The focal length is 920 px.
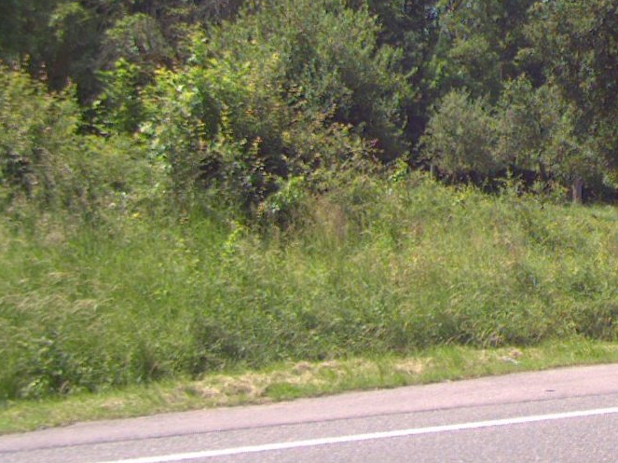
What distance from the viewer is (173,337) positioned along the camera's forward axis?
10568 mm

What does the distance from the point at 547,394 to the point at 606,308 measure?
7.23 meters

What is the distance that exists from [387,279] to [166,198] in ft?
11.0

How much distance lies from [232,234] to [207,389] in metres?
5.05

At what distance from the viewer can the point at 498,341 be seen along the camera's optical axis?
1190 cm

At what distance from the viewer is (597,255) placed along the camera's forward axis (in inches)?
598

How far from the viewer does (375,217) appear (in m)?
15.2

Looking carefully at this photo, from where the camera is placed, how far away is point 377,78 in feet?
107

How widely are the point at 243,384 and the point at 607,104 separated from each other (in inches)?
843

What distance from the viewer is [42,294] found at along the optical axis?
10.4m

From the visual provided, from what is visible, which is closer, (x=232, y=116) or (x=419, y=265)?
(x=419, y=265)

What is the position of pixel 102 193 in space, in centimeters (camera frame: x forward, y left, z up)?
(1374, 285, 52)

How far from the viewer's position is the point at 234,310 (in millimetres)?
11505

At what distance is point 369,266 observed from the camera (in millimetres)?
13077

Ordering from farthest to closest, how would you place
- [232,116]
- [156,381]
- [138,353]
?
1. [232,116]
2. [138,353]
3. [156,381]

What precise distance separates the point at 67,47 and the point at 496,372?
48.6m

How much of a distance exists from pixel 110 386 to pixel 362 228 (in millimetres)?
7005

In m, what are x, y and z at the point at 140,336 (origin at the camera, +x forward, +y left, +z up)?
(10.51, 1.79, -1.11)

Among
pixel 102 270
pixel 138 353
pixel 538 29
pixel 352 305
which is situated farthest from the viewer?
pixel 538 29

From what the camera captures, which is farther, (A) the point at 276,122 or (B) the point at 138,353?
(A) the point at 276,122

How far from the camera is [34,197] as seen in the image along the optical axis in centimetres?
1223

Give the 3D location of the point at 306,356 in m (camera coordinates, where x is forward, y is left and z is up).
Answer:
(9.41, 0.00, -1.21)

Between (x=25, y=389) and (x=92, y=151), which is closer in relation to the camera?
(x=25, y=389)
